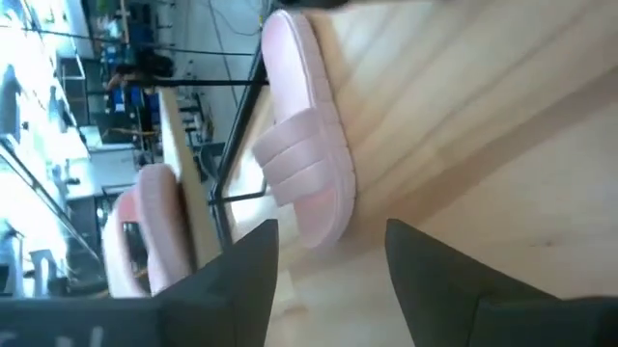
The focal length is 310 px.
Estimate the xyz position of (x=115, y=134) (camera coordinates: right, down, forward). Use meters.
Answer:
(-2.616, -0.568, 4.243)

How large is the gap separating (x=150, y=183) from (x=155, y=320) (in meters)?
0.23

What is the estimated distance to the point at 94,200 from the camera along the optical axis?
4.28 m

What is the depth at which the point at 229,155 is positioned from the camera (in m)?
0.64

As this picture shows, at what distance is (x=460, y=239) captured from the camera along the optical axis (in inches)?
7.81

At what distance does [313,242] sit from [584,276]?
0.691ft

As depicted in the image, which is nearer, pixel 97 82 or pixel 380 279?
pixel 380 279

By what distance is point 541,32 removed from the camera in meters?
0.15

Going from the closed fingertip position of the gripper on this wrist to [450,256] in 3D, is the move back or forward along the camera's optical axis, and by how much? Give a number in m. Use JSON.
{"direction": "back", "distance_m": 0.033}

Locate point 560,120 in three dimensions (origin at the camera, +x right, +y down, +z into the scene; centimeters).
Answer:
(11.8, -2.6, 14.4)

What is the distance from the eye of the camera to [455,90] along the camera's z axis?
19.0cm

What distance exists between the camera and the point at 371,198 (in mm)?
272

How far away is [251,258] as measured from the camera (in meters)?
0.07

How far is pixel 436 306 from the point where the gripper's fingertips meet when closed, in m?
0.04

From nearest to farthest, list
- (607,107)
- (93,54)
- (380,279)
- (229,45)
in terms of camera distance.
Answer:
(607,107), (380,279), (229,45), (93,54)

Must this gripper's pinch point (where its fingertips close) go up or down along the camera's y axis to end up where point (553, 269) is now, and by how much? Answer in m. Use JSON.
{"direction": "down", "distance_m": 0.028}

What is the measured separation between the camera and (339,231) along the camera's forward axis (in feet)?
0.97

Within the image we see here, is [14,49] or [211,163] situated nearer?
[211,163]

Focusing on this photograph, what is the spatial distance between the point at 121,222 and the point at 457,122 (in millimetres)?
257

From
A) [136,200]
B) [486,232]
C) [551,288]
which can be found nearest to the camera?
[551,288]

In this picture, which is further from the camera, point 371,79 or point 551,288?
point 371,79

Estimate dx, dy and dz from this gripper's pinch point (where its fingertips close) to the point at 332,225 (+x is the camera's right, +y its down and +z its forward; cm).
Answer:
(1.3, 2.7, 17.9)

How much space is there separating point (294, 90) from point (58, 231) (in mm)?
5030

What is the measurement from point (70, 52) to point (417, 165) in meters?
5.33

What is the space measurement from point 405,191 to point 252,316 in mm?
188

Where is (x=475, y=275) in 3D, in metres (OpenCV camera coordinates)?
(0.036, 0.021, 0.066)

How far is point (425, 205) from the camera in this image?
221 millimetres
